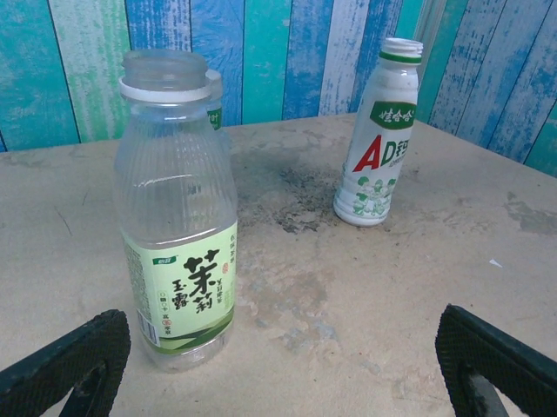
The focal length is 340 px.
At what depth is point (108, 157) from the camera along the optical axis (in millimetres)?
488

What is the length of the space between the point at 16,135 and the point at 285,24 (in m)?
0.476

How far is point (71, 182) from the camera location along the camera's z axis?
0.422 m

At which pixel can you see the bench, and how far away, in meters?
[348, 304], 0.302 meters

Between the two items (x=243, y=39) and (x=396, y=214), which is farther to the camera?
(x=243, y=39)

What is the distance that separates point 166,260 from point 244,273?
157 millimetres

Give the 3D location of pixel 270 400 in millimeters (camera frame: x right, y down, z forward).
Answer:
(-7, 127, 225)

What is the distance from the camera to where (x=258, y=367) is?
0.243 m

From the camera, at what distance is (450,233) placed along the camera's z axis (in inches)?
16.25

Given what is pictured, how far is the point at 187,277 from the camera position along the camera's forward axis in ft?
0.599

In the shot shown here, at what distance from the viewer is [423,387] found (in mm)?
242

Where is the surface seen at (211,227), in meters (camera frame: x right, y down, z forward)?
(-0.035, 0.009, 0.176)

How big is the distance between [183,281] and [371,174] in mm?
246

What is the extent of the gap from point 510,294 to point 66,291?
1.343 feet

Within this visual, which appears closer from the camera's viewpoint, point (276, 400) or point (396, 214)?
point (276, 400)

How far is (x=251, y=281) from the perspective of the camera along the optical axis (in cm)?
31.2

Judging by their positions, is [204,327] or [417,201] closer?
[204,327]

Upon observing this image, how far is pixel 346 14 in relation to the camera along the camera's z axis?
0.679 meters
